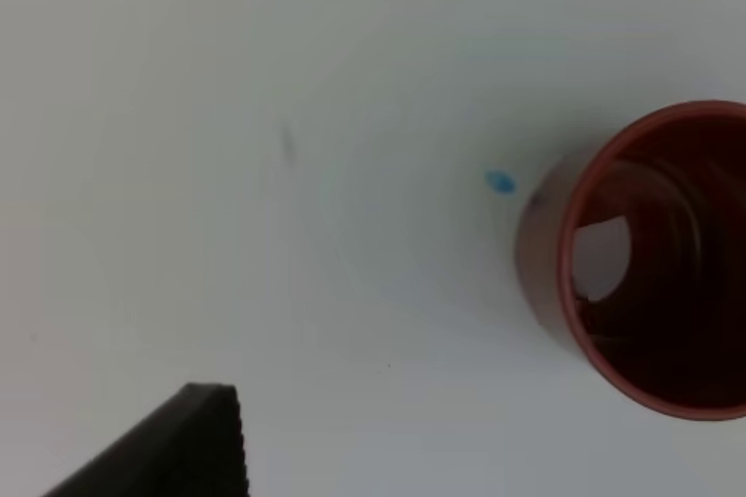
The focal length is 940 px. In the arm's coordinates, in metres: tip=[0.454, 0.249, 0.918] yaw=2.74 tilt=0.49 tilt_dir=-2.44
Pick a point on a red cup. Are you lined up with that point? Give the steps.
Red cup: pixel (728, 308)
Spot straight below the gripper: (374, 293)
Offset right in the image ≈ 0.103 m
Offset up in the image ≈ -0.004 m
Image right, in the arm's axes = (cos(yaw), sin(yaw)) = (cos(2.74), sin(2.74)) = (-0.920, 0.391)
Image up, in the arm's axes = (-sin(yaw), cos(yaw)) = (-0.391, -0.920)
Move = offset right * image right + offset up * image up = 0.103 * (-0.920, 0.391) + (-0.004) * (-0.391, -0.920) = (-0.093, 0.044) m
Target = tip + move = (0.454, 0.249) + (-0.093, 0.044) = (0.361, 0.293) m
Distance to move = sqrt((-0.093)^2 + 0.044^2) = 0.103 m
Lined up (within 0.02 m)? 0.103 >= 0.02, so no
